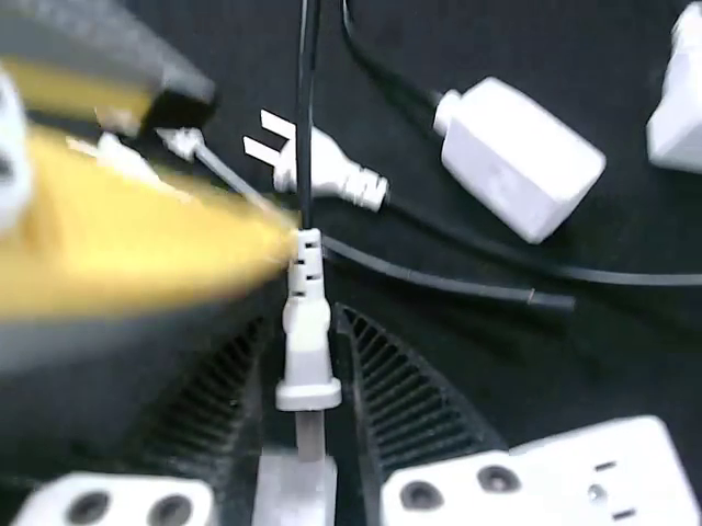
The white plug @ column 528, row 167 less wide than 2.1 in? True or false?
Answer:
True.
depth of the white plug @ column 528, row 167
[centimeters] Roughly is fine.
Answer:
The white plug @ column 528, row 167 sits about 15 cm away.
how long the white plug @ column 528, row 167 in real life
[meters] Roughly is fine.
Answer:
Maybe 0.06 m.
